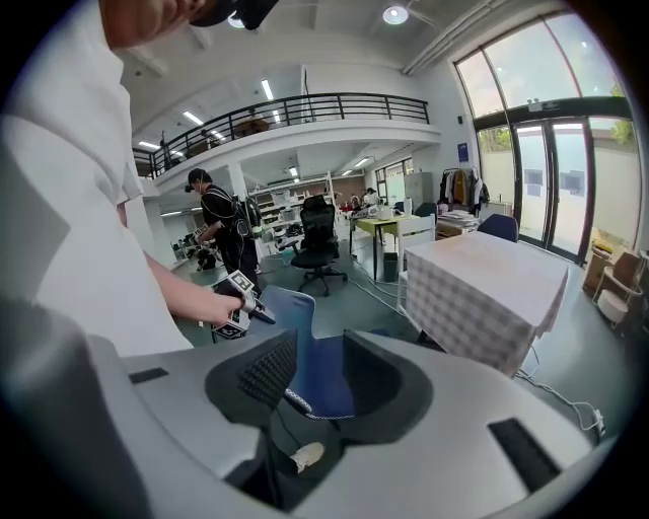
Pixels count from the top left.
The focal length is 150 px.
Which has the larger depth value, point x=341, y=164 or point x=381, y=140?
Point x=341, y=164
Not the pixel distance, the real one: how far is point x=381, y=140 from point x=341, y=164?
About 216 centimetres
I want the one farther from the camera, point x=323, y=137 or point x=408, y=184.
Point x=408, y=184
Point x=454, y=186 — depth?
About 277 centimetres
